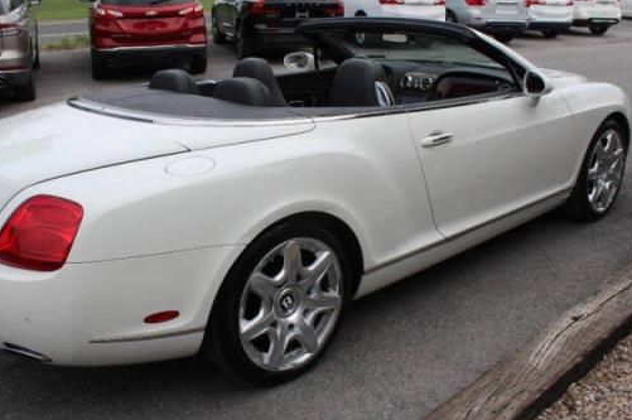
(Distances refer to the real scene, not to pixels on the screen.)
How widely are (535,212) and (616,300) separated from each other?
102 centimetres

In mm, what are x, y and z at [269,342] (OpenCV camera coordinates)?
(-183, 517, 2830)

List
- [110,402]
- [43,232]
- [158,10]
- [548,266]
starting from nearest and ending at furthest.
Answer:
[43,232] → [110,402] → [548,266] → [158,10]

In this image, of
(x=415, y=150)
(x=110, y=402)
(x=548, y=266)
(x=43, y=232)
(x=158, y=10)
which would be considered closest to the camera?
(x=43, y=232)

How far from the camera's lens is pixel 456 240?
3594 mm

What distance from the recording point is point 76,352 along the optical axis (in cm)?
238

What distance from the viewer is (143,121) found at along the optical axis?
2909mm

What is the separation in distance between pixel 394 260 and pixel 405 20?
1.50m

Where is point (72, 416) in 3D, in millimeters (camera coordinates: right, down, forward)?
(-909, 772, 2676)

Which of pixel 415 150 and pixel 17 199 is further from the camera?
pixel 415 150

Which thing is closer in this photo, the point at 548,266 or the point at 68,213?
the point at 68,213

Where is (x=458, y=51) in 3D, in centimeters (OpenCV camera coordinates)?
(85, -95, 437)

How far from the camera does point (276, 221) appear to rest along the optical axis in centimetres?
267

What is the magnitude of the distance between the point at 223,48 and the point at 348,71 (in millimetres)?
12129

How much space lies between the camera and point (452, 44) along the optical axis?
4.00 metres

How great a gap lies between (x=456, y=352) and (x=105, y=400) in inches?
59.0

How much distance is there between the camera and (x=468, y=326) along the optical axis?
3.46 meters

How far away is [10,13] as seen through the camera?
8243 mm

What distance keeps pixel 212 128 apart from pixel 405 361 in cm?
129

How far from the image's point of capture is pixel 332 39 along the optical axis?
4585 mm

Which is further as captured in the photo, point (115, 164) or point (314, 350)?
point (314, 350)

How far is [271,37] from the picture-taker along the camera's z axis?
12352 mm

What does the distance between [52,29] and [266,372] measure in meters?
19.2
